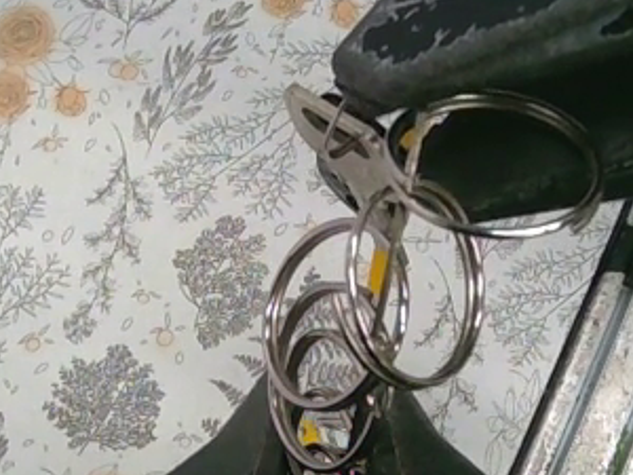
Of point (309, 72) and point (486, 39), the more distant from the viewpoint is point (309, 72).
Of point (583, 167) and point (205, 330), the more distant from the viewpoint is point (205, 330).
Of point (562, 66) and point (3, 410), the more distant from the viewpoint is point (3, 410).
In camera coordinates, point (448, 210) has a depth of ninety-eight millimetres.
